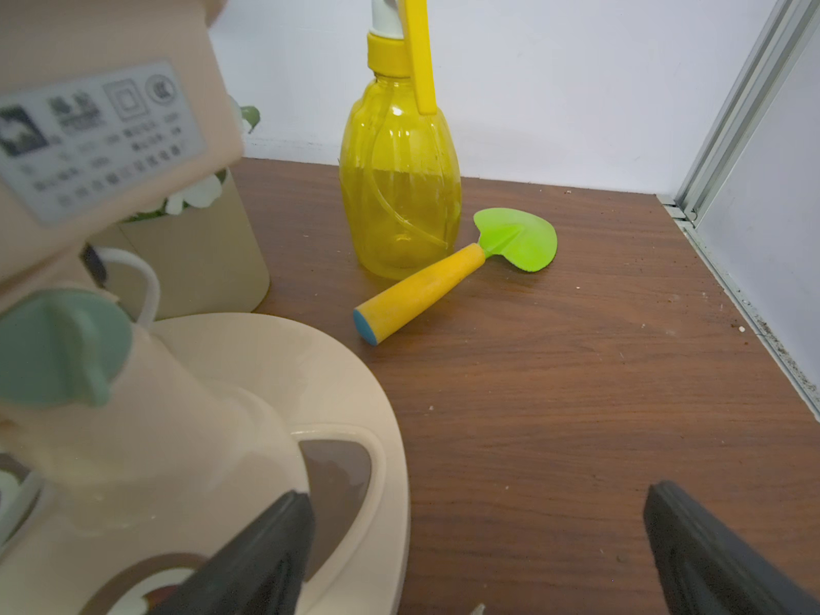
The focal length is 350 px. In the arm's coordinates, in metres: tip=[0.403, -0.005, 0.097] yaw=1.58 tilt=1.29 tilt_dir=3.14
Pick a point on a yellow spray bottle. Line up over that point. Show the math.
Yellow spray bottle: pixel (398, 163)
Going straight down, the gripper lands at: (454, 584)
Error right in the image ≈ -0.040 m
Error up in the image ≈ 0.182 m
Image right, in the arm's axes = (cos(yaw), sin(yaw)) = (cos(1.58), sin(1.58)) = (-0.009, 1.000)
Image up, in the arm's axes = (-sin(yaw), cos(yaw)) = (-1.000, -0.009)
Move = error right × image right + error up × image up = -0.040 × (-0.009, 1.000) + 0.182 × (-1.000, -0.009) = (-0.182, -0.042) m
New position = tip + move = (0.403, -0.005) + (-0.182, -0.042) = (0.221, -0.047) m
Distance to move = √((-0.182)² + (-0.042)²) = 0.187 m
Lined up to begin with (within 0.02 m)? 0.187 ≥ 0.02, so no
